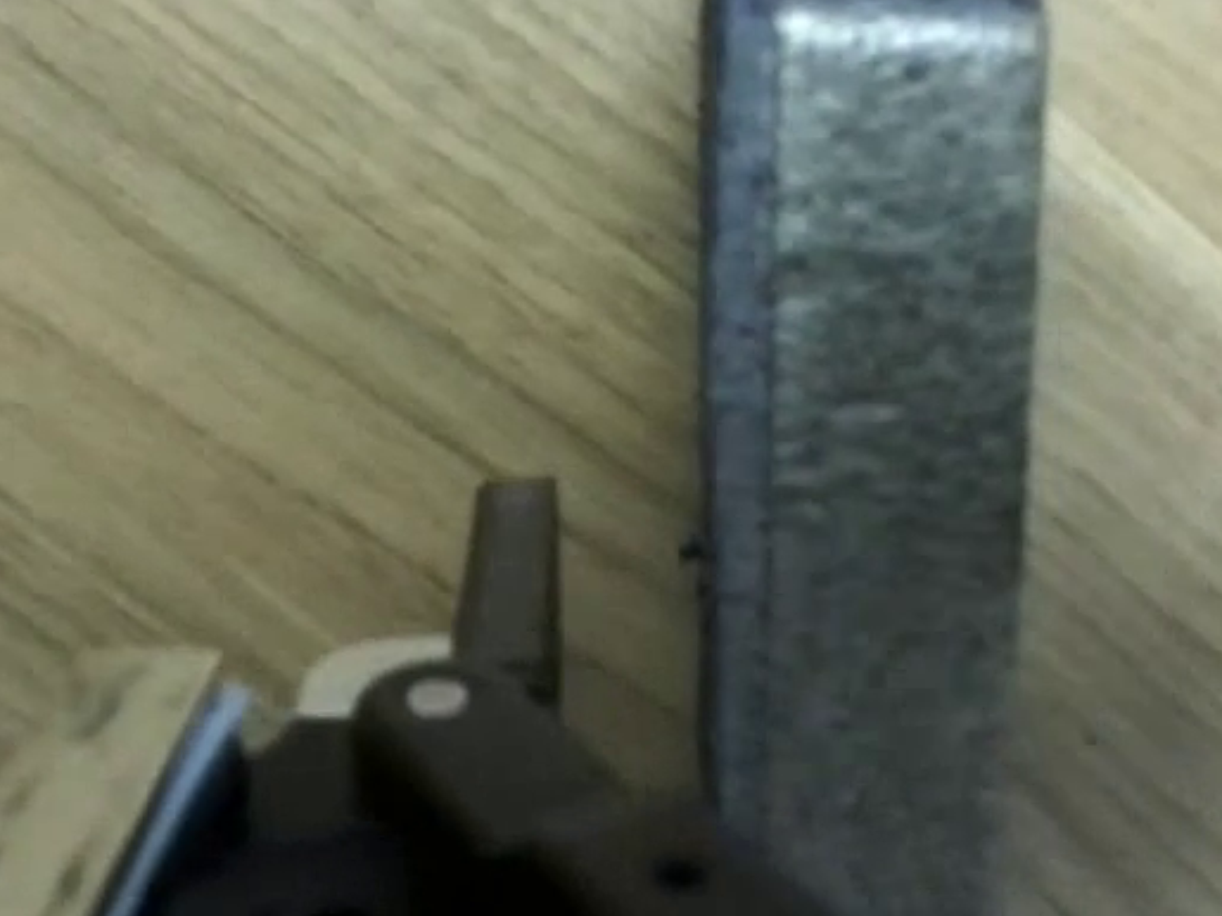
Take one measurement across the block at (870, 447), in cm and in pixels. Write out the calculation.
True span ≈ 3.2 cm
Opposite edges: (704, 441), (1029, 454)
Span in pixels = √((1029 - 704)² + (454 - 441)²) = 325 px
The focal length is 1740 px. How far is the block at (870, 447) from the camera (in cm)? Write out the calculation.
Distance from the camera = focal length · true span / span in pixels = 1740 · 3.2 / 325 = 17.1 cm
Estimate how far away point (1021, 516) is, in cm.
17.6
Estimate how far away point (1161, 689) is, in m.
0.218
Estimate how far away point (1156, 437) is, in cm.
20.9
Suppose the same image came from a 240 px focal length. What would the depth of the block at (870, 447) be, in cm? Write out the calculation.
Distance from the camera = focal length · true span / span in pixels = 240 · 3.2 / 325 = 2.4 cm
